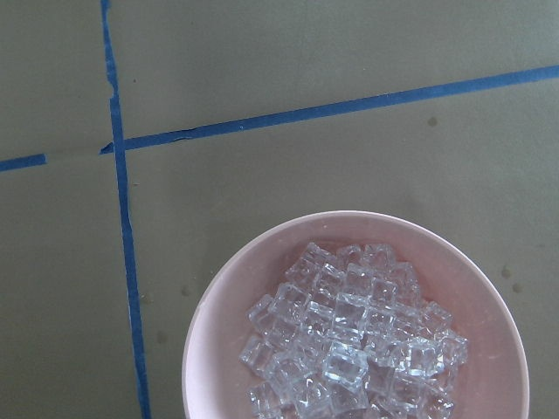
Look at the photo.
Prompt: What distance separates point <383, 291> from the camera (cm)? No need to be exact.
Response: 29 centimeters

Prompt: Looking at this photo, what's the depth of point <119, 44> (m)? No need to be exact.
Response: 0.37 meters

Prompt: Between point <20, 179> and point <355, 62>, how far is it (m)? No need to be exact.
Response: 0.32 meters

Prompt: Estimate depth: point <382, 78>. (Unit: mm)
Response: 348 millimeters

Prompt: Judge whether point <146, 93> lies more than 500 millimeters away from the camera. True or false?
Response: false

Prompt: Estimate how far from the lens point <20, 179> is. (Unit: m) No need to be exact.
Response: 0.38 meters

